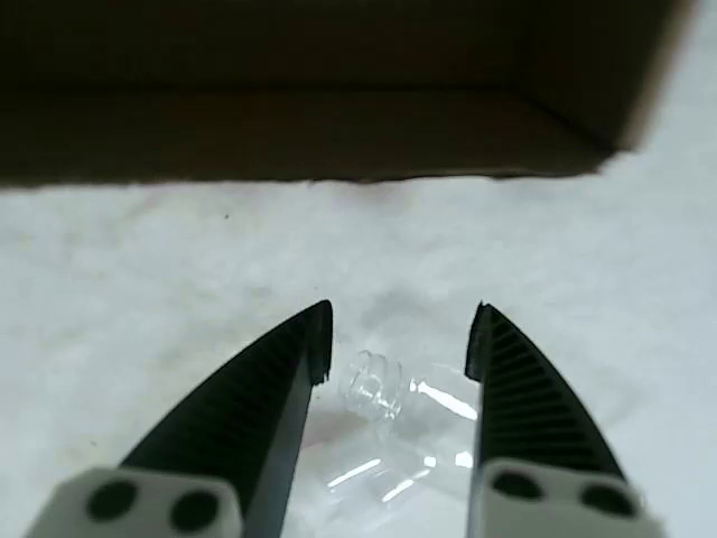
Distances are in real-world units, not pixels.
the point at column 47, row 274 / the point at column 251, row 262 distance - 0.061 meters.
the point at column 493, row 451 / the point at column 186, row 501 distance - 0.049 meters.
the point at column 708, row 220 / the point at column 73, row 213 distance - 0.202 meters.
